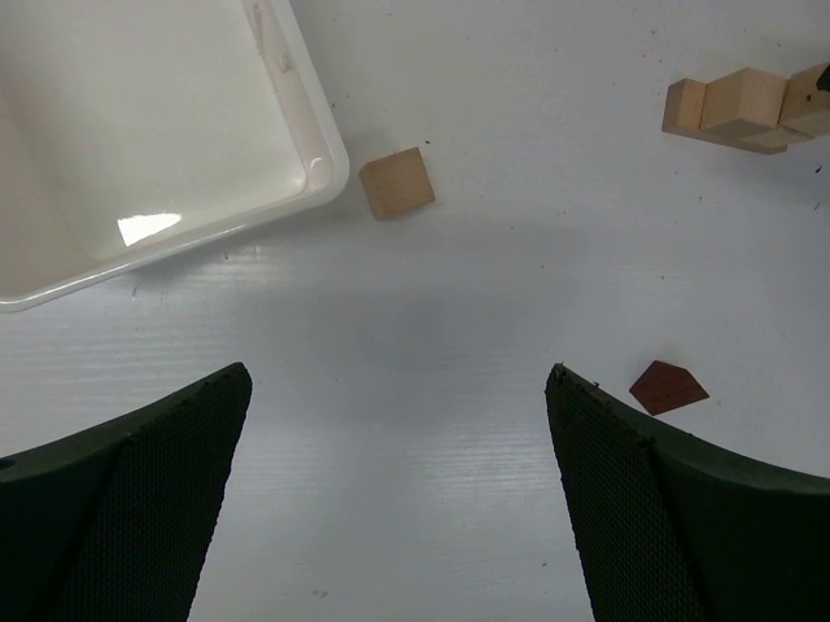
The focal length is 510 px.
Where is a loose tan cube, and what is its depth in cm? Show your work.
Location: (394, 180)
Edge pixels: (365, 196), (428, 174)
Size in pixels = sqrt((428 - 365)^2 + (196 - 174)^2) = 67 px
Actual size ≈ 3.6 cm
Distance from the camera = focal length * actual size / size in pixels = 510 * 3.6 / 67 = 27.4 cm
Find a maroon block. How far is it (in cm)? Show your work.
Location: (668, 386)
Edge pixels: (645, 369), (683, 406)
Size in pixels = sqrt((683 - 645)^2 + (406 - 369)^2) = 53 px
Actual size ≈ 3.5 cm
Distance from the camera = focal length * actual size / size in pixels = 510 * 3.5 / 53 = 33.7 cm
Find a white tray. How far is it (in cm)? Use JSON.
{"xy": [324, 162], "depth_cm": 28.4}
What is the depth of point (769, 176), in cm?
35.7
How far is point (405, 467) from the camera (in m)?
0.32
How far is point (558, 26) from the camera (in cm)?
30.8
